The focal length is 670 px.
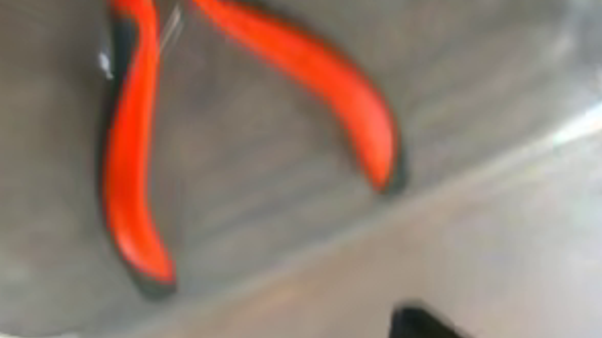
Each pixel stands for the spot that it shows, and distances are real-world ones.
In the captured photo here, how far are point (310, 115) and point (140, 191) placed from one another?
0.05 metres

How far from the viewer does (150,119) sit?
6.40 inches

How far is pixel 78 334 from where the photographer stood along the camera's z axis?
0.605ft

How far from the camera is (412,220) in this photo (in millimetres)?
195

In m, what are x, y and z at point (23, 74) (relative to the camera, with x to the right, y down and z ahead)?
(-0.066, -0.022, 0.150)

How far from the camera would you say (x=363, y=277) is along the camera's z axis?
7.85 inches

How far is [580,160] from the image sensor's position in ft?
0.66

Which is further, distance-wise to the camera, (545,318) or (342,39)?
(545,318)

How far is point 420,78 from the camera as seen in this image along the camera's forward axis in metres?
0.18

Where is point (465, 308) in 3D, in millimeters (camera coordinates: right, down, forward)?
(48, 41, 214)

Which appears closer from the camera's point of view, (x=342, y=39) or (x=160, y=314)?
(x=342, y=39)

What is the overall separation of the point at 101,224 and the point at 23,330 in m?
0.04

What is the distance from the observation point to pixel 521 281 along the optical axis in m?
0.21

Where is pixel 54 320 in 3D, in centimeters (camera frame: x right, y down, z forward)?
(-6.9, 4.2, 18.0)

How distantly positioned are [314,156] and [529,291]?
8.4 cm

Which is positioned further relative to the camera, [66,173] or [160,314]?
[160,314]

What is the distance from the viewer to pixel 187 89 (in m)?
0.16

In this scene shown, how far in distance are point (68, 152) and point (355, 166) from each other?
0.07m

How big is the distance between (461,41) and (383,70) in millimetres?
21

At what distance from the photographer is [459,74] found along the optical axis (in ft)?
0.59

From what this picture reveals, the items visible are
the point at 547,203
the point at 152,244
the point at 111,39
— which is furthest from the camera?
the point at 547,203

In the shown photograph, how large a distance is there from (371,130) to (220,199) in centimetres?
4.3

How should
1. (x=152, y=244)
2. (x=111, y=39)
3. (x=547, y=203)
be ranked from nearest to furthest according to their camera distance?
(x=111, y=39)
(x=152, y=244)
(x=547, y=203)
